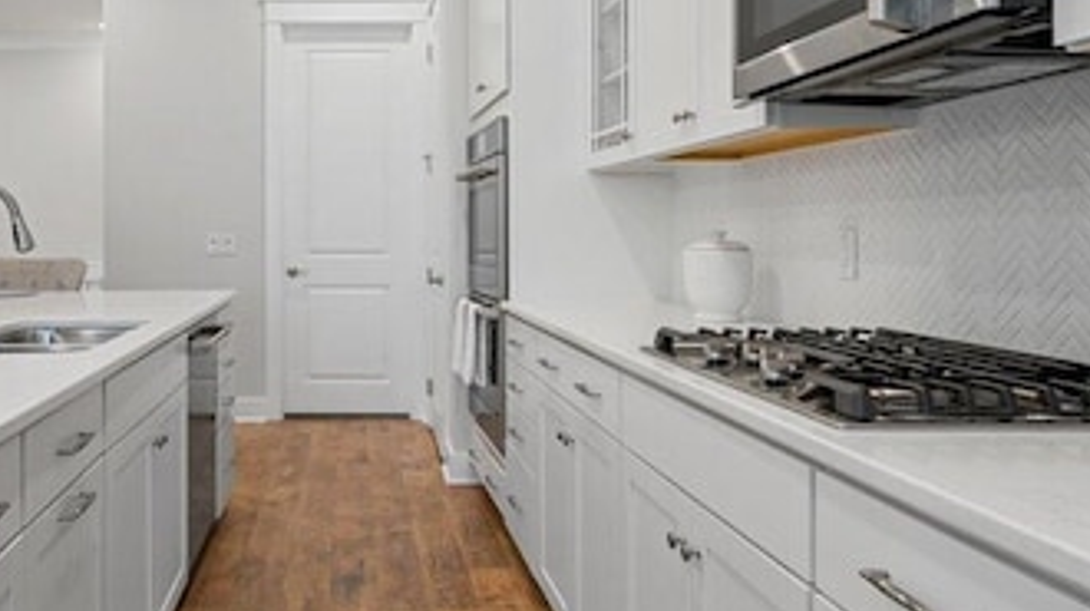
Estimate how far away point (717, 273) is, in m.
2.53
